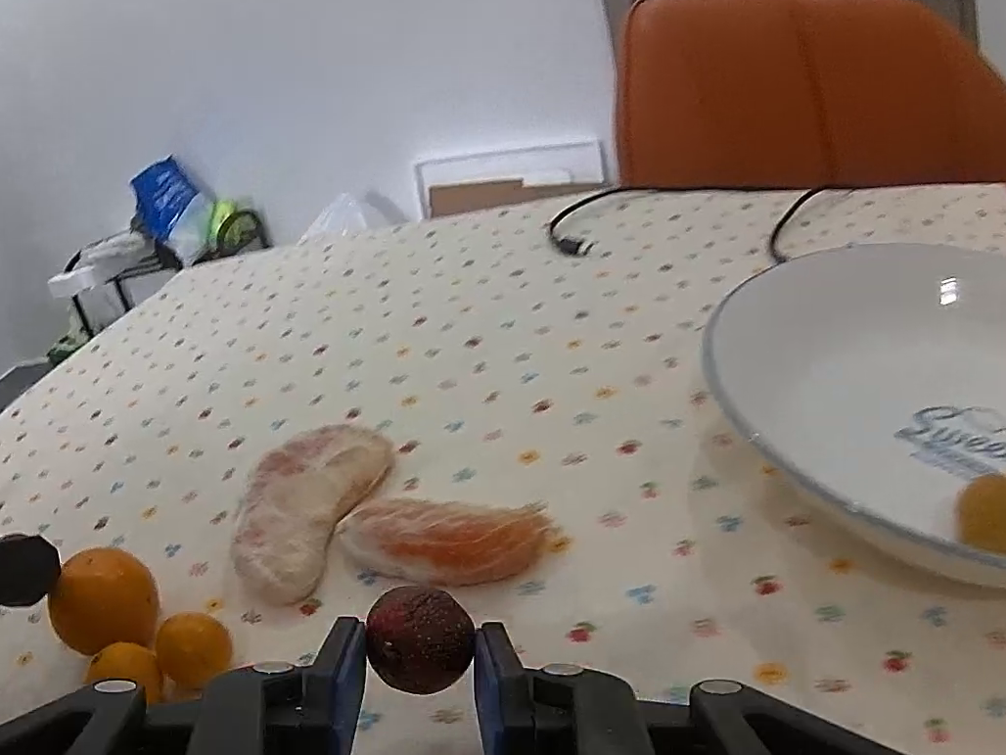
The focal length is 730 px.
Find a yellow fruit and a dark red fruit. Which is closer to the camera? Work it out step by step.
Yellow fruit: pixel (195, 647), depth ~ 20.8 cm
Dark red fruit: pixel (417, 630), depth ~ 13.0 cm
Compare the depths: 13.0 < 20.8
Closer: dark red fruit
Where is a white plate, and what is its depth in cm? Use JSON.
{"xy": [891, 374], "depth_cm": 25.4}
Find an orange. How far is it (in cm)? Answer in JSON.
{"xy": [102, 599], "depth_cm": 22.2}
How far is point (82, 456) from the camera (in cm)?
37.3
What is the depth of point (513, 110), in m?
1.614
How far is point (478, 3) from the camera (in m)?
1.471
